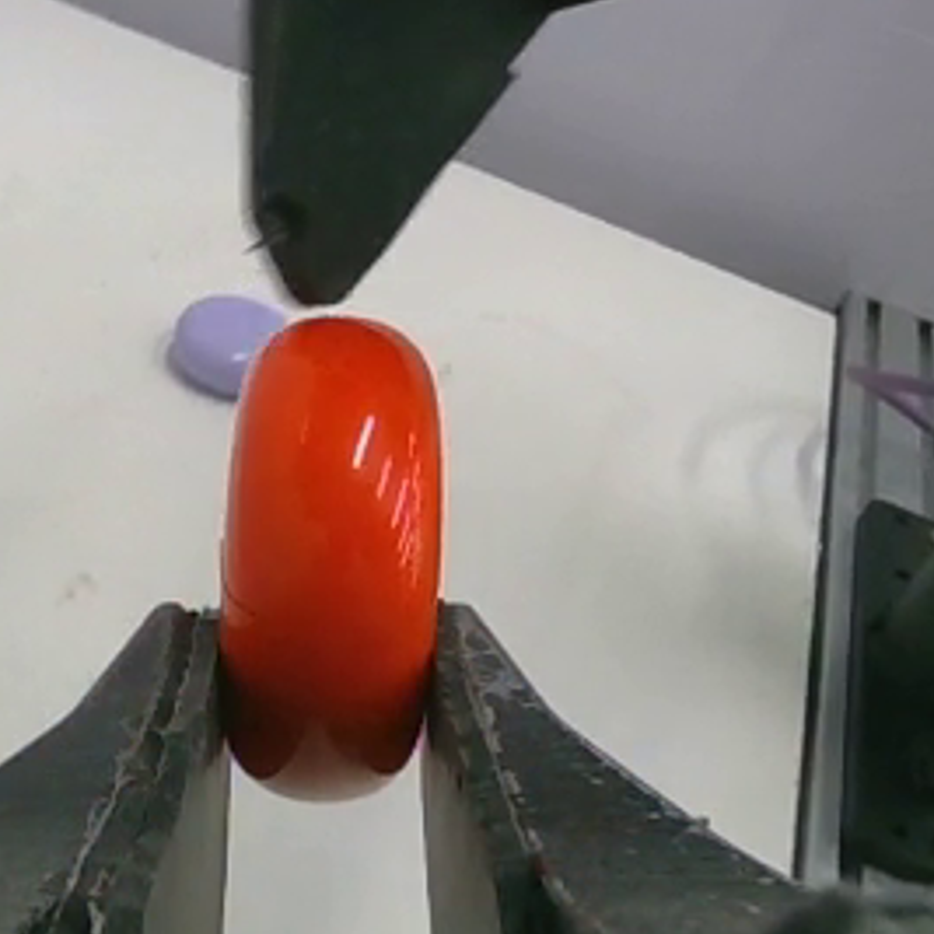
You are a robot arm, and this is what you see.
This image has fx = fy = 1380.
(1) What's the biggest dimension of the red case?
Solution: 46 mm
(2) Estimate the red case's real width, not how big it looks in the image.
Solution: 20 mm
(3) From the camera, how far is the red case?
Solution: 120 mm
